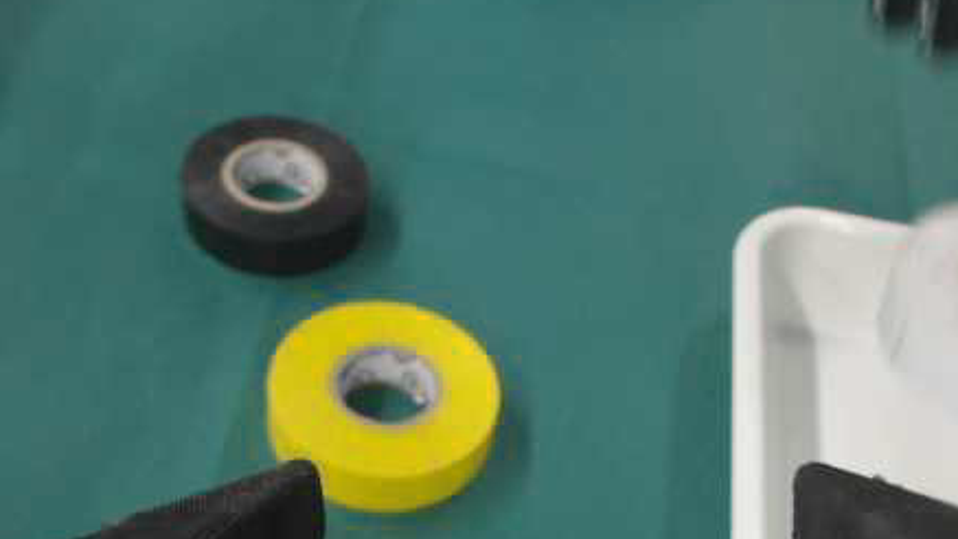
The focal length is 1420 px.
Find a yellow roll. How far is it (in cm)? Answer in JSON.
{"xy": [380, 467], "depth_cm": 43.9}
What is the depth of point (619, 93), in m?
0.609
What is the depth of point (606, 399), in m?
0.498
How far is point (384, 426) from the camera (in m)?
0.449
